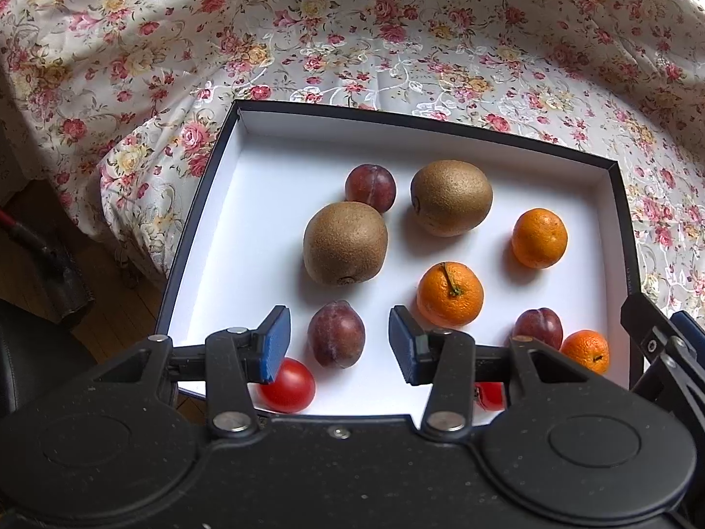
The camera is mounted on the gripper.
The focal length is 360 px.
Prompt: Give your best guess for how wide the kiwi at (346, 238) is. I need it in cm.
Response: Around 4.9cm, I'd say.

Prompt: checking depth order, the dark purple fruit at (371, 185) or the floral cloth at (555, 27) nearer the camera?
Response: The dark purple fruit is nearer the lens.

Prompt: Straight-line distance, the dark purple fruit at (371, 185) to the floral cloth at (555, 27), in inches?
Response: 13.1in

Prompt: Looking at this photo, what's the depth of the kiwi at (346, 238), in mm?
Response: Looks like 204mm.

